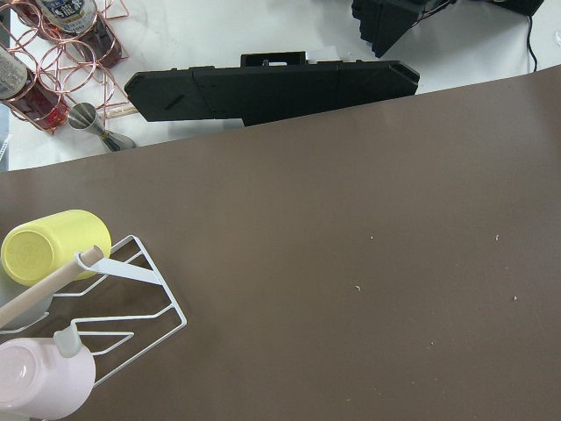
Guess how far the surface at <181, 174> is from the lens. Roughly 53.9cm from the viewpoint.
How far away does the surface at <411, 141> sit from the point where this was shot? Estimated at 52.4cm.
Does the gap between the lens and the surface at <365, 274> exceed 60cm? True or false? False.
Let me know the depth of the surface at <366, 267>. 48.9cm from the camera.
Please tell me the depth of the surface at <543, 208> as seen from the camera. Its depth is about 49.0cm.
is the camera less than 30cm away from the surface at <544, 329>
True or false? False.
